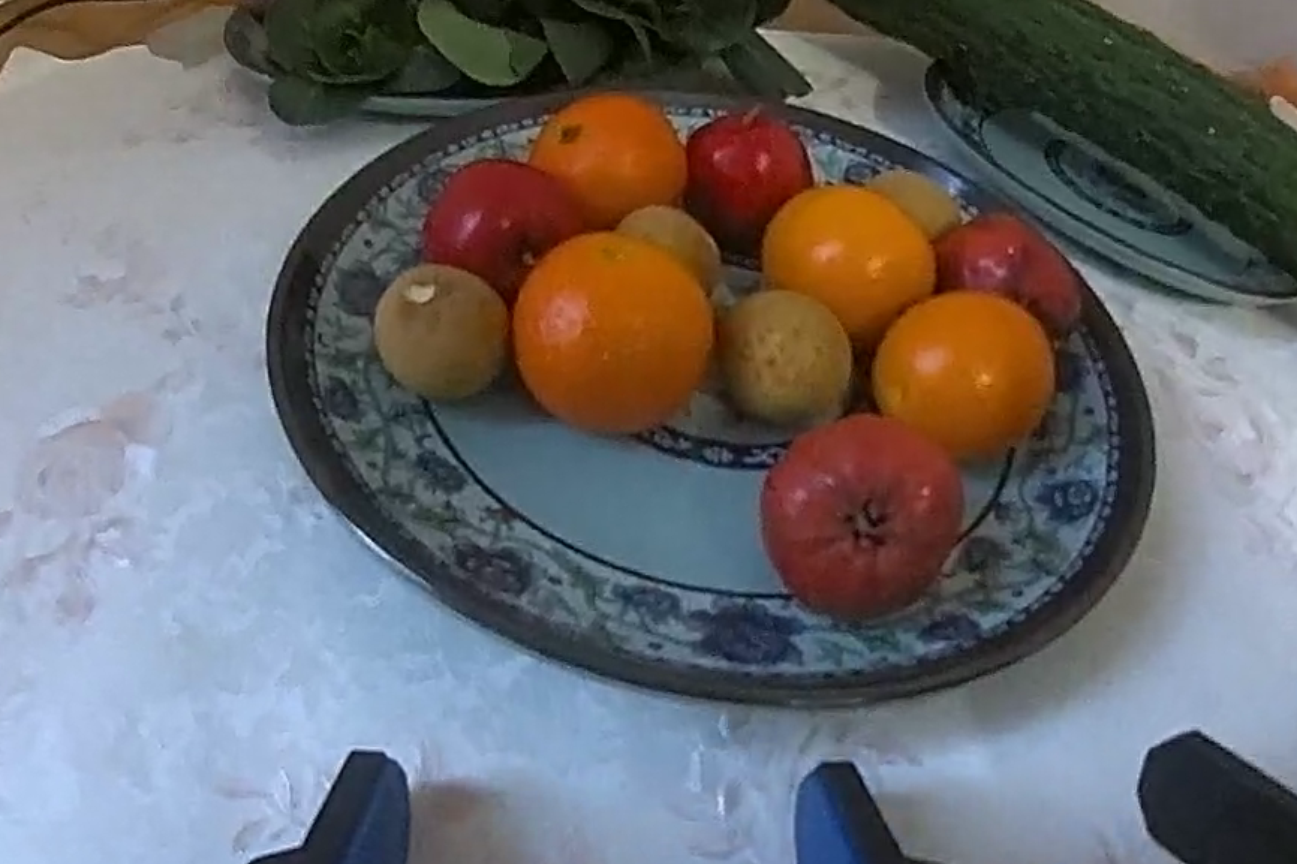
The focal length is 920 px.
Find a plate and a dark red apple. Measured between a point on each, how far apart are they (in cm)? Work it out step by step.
Plate: pixel (613, 557), depth ≈ 14.9 cm
Dark red apple: pixel (861, 511), depth ≈ 12.6 cm
Gap in the image plane ≈ 3.5 cm
Depth gap = 14.9 − 12.6 = 2.3 cm
Total distance = √(gap in the image plane² + depth gap²) = √(3.5² + 2.3²) = 4.2 cm
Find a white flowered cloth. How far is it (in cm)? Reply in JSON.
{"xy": [14, 632], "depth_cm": 13.6}
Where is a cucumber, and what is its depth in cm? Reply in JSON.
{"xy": [1011, 38], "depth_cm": 23.3}
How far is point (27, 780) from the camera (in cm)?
12.1
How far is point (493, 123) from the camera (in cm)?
20.8
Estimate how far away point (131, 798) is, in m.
0.12
